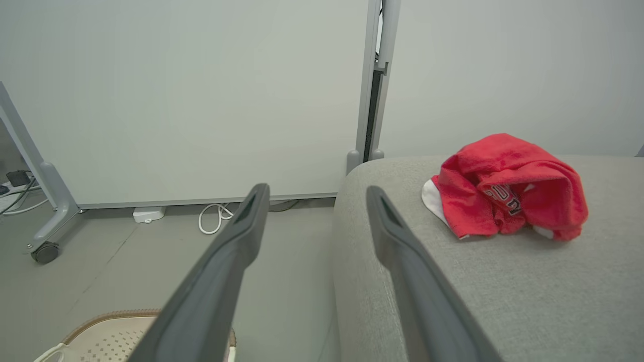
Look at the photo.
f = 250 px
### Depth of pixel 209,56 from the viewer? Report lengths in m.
0.605

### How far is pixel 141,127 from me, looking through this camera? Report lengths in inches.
26.8

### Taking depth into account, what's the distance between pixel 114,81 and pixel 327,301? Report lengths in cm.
78.0

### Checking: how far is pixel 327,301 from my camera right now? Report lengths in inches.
23.7

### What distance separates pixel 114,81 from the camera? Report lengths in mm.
613

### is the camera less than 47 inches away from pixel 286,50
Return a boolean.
True

